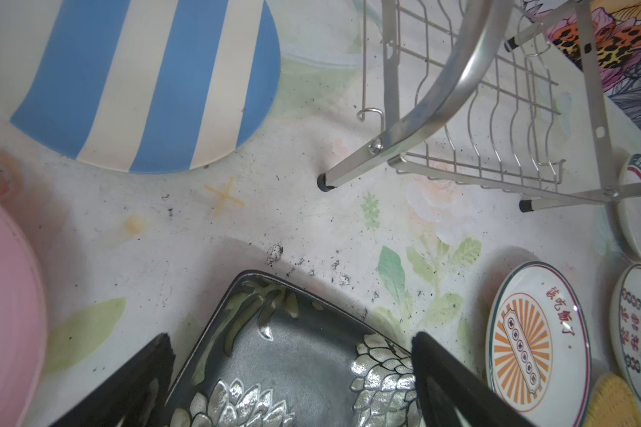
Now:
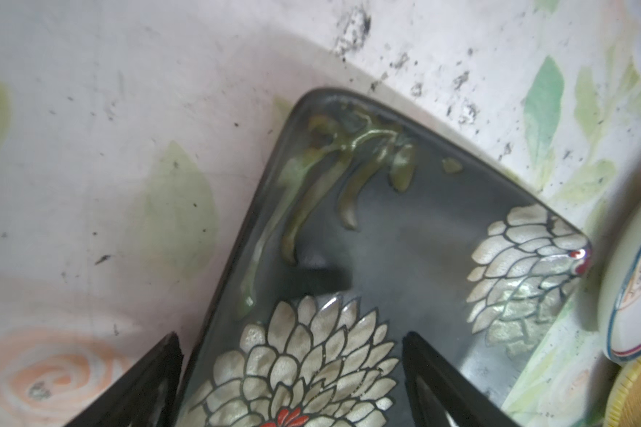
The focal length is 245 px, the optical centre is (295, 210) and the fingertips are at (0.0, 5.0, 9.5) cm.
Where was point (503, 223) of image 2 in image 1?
[364, 345]
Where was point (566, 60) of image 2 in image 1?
[395, 246]
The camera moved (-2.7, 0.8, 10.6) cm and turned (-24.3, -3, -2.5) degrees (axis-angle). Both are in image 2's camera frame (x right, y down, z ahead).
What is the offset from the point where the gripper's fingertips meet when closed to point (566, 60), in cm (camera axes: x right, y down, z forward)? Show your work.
Match in image 1: (395, 246)
Lens distortion: small
Corrected for the turn = (395, 246) rotated by (24.3, 3, 2.5) degrees = (414, 145)
Disparity in x = 414 - 566 = -152 px
Pixels from centre = 414 - 295 = 119 px
Depth = (focal length * move right - pixels from centre * move ahead) / disparity = (245 * (-2.7) - 119 * 10.6) / (-152) = (-661.5 - 1261.4) / (-152) = -1922.9 / (-152) = 12.7 cm
Right of the camera ~ 14.1 cm
Down from the camera ~ -7.4 cm
Offset = (right, down, depth) - fingertips = (14.1, -7.4, 12.7) - (0.0, 5.0, 9.5) = (14.1, -12.4, 3.2) cm
Would closing now pinch that exact spot? no
